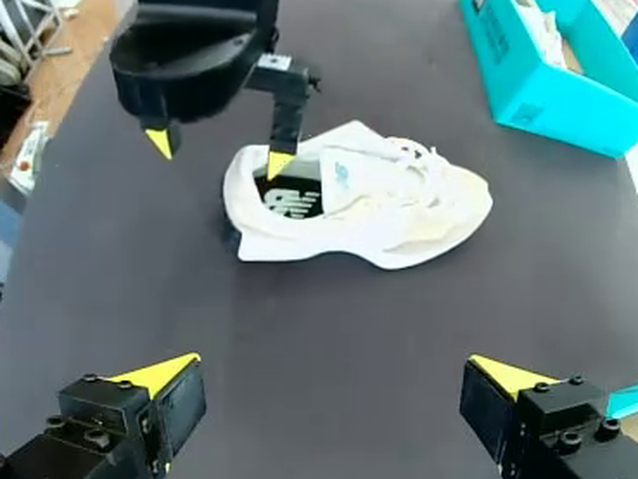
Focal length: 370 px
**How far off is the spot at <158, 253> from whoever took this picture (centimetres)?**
37.1

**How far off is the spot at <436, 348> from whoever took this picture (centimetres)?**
36.4

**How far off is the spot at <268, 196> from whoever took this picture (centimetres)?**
35.7

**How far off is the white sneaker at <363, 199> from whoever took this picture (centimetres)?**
30.8

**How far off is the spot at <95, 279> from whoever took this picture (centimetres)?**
35.2

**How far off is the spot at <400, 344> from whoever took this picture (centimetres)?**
36.2

